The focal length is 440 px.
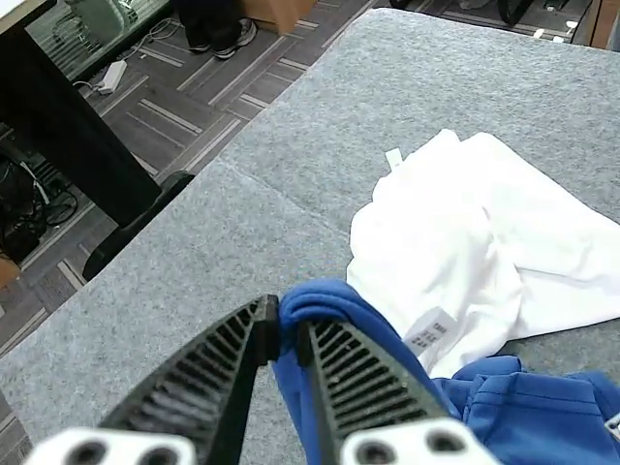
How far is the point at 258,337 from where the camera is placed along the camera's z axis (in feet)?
0.384

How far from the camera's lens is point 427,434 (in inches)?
2.93

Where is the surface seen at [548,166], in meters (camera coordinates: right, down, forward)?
(0.213, -0.053, 0.377)

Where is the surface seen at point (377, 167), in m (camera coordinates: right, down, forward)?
(0.076, -0.060, 0.432)

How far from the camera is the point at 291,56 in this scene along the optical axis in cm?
201.0

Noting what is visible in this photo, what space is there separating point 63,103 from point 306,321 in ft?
3.796

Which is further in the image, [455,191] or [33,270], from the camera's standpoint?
[33,270]

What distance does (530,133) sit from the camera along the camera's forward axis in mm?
402

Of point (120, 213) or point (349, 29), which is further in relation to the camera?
point (120, 213)

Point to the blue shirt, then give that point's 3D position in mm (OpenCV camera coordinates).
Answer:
[329, 310], at (8, 23, 123)

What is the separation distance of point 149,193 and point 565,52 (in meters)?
1.229

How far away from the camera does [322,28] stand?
205.5cm

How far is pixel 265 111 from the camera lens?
1.741ft

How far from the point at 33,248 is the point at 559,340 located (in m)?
1.924

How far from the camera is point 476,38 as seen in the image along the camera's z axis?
1.616ft

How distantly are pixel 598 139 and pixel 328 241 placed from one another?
24.6 cm

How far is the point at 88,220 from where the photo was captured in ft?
5.757

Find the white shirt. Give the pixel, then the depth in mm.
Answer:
(484, 243), 314 mm

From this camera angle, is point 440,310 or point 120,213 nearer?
point 440,310
